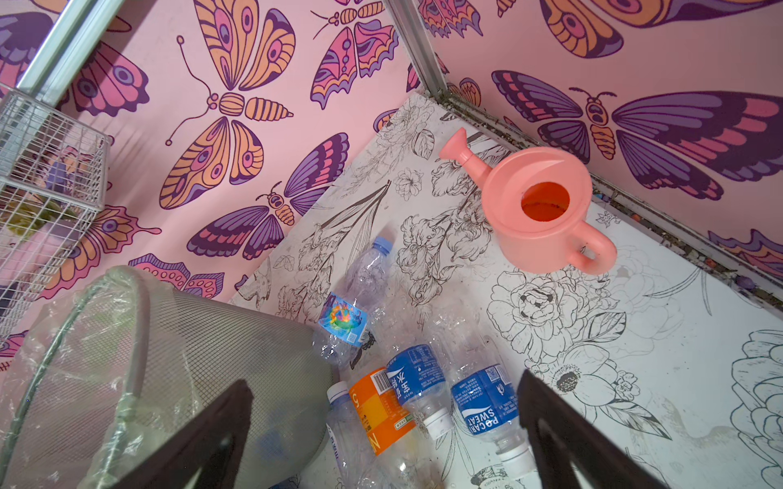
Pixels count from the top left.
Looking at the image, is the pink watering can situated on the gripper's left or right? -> right
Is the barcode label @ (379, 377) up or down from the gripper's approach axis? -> down
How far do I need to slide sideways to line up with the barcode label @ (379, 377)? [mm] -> 9 left
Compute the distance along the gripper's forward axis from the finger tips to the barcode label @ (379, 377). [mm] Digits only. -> 183
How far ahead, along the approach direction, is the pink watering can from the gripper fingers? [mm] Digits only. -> 204
